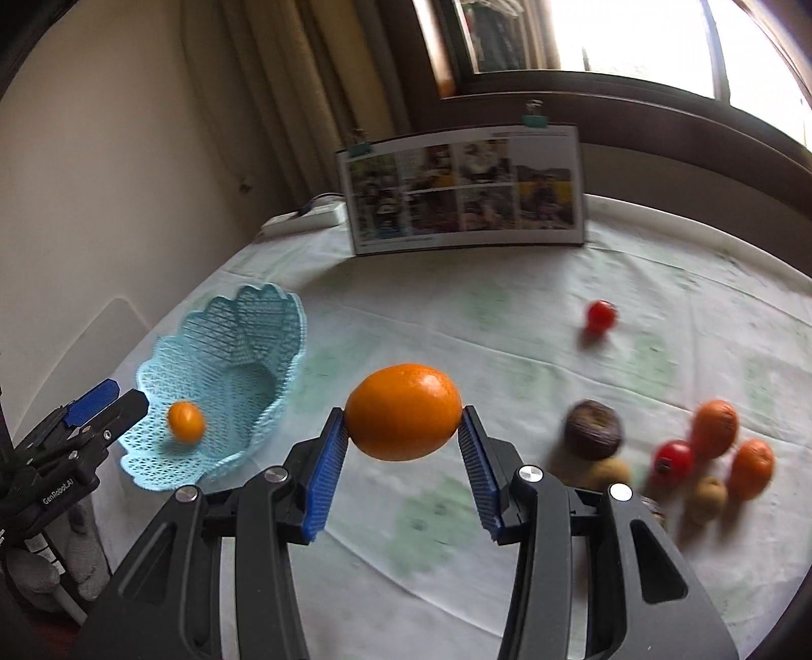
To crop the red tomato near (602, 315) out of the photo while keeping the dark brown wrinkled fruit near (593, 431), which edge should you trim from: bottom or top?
Top
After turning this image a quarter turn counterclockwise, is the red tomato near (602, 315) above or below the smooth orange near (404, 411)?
Above
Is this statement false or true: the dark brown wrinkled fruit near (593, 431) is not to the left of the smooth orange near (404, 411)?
True
